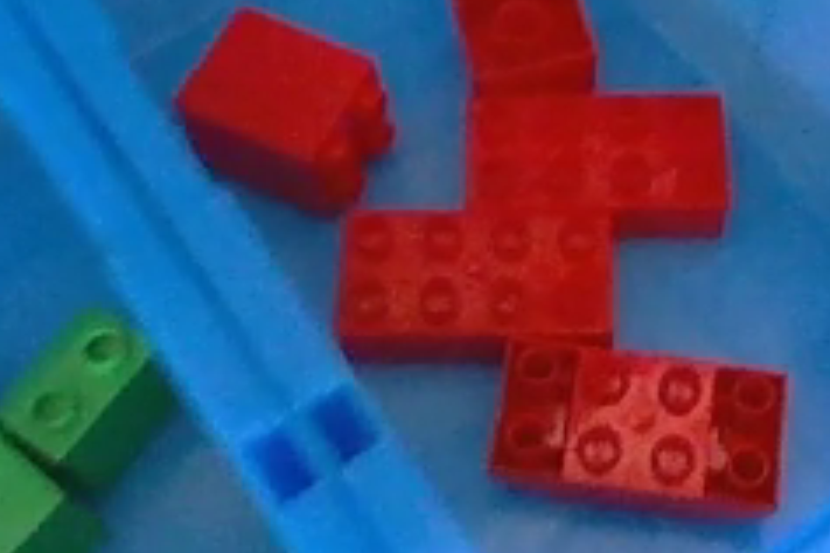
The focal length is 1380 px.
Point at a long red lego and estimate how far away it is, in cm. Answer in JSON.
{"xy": [642, 432], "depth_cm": 29.9}
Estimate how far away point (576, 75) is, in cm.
34.6
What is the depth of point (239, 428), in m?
0.21
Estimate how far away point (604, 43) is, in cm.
36.9
